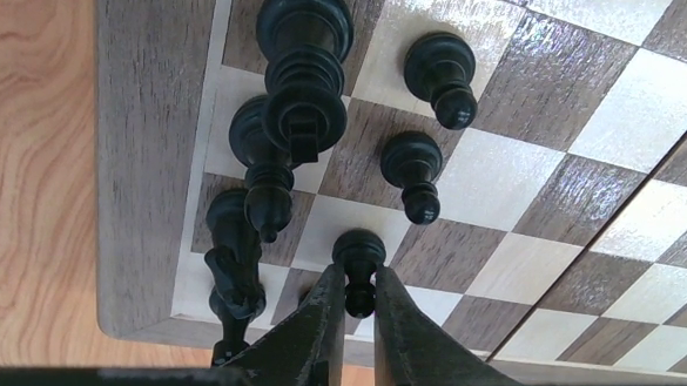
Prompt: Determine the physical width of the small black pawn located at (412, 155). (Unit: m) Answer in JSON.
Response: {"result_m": 0.013}

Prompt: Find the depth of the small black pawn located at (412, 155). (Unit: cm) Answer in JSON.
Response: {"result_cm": 12.4}

